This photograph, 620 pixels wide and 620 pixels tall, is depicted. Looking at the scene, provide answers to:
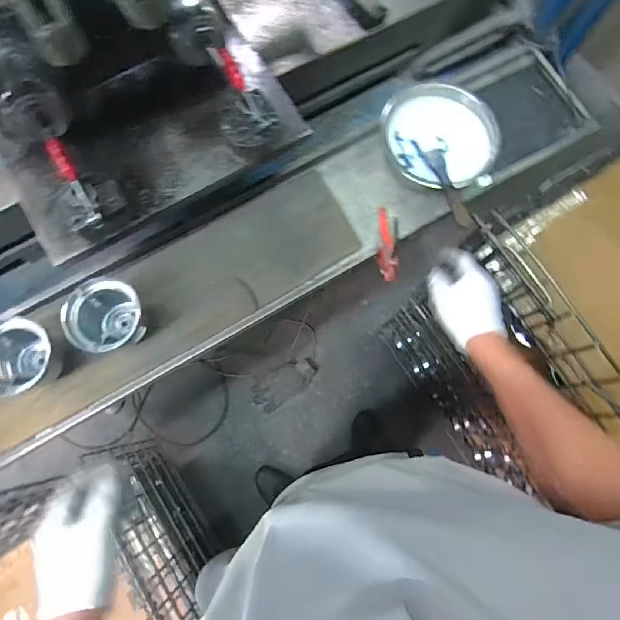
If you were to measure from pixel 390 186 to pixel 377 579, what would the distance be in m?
0.560

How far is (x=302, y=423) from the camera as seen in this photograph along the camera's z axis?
1330 mm

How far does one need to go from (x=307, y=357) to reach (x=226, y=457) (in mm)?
396

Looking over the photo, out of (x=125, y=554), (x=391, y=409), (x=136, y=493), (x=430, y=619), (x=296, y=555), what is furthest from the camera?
(x=391, y=409)

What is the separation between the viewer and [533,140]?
685 millimetres

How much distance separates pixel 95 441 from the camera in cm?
126.2

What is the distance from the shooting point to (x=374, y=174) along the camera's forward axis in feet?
2.172

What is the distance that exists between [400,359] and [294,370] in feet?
1.137

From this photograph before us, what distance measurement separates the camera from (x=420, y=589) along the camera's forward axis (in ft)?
0.701

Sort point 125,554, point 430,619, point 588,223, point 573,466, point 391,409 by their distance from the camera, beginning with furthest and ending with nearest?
point 391,409
point 125,554
point 588,223
point 573,466
point 430,619

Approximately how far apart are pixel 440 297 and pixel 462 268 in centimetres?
4.5

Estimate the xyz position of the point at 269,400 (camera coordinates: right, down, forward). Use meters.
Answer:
(-0.132, 0.297, 1.349)

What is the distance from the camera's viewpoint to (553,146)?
2.162 ft

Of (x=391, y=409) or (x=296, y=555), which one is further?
(x=391, y=409)

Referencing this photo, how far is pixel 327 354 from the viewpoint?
137.8 centimetres

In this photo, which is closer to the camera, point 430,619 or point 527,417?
point 430,619

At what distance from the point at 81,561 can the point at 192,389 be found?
0.962 m

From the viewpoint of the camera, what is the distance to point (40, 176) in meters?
0.496

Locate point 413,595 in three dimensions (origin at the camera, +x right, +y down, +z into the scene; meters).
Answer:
(0.053, 0.147, 0.212)

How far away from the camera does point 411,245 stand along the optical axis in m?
1.359

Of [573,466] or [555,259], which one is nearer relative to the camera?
[573,466]

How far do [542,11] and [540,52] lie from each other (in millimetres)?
58

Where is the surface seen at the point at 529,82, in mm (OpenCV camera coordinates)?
(376, -391, 708)
